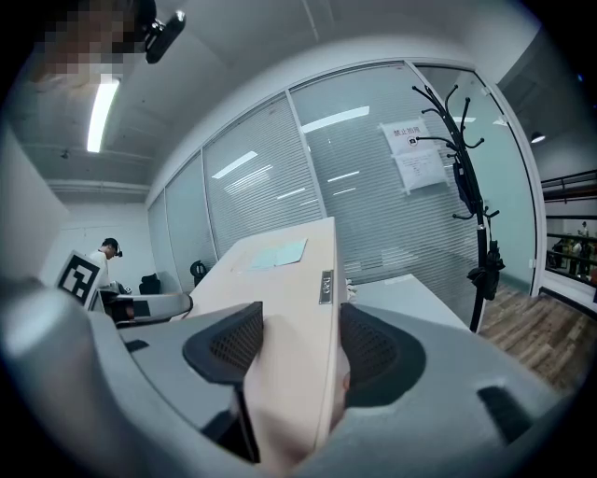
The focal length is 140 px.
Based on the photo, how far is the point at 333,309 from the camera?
0.096 meters

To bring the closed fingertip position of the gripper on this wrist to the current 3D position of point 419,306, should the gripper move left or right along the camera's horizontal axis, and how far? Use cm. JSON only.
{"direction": "right", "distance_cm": 47.4}

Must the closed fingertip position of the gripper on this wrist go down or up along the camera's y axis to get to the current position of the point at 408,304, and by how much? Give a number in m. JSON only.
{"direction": "down", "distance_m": 0.236}

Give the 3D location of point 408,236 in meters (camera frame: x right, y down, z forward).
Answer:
(0.633, 0.013, 0.708)

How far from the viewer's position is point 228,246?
1.167 meters

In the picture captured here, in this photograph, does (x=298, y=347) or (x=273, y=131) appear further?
(x=273, y=131)

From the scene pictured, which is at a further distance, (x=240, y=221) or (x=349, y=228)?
(x=240, y=221)

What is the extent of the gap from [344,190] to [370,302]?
24.95 inches

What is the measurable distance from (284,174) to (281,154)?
0.521ft

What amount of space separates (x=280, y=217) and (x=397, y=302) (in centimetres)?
84.2

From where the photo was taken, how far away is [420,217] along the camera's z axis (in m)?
0.673

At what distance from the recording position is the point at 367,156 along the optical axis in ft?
2.447

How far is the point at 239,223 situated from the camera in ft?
3.621

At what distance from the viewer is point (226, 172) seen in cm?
112.4

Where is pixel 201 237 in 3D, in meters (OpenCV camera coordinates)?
(-1.036, 0.033, 1.290)

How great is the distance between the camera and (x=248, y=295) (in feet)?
0.412

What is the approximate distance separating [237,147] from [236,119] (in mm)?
315

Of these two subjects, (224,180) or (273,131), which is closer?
(273,131)

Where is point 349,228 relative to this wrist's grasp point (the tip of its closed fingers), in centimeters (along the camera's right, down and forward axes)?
(30.6, -9.1, 72.2)

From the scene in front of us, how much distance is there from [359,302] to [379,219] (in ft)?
1.555

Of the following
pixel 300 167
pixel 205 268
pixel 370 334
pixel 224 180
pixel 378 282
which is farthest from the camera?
pixel 205 268

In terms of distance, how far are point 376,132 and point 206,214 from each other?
1.557 m

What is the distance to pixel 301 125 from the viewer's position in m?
0.869

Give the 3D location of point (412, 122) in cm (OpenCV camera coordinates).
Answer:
(71.4, -71.0, 60.2)

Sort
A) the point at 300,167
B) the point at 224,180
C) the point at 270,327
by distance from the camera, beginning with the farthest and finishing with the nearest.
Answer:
the point at 224,180, the point at 300,167, the point at 270,327

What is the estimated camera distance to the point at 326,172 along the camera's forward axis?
0.844 meters

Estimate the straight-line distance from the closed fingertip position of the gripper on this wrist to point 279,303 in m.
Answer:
0.013
